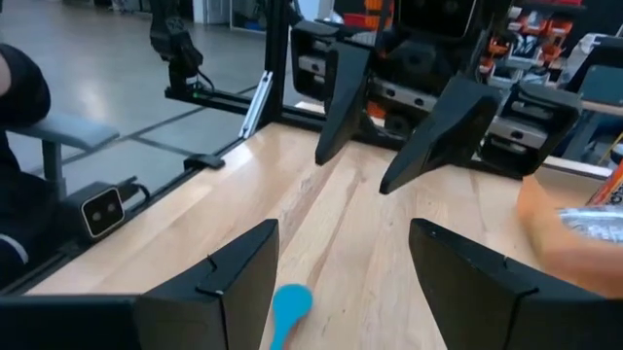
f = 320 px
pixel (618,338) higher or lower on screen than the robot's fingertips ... Lower.
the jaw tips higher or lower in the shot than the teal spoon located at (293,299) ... Higher.
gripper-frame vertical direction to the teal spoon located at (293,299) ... Down.
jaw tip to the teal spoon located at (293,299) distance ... 21 cm.
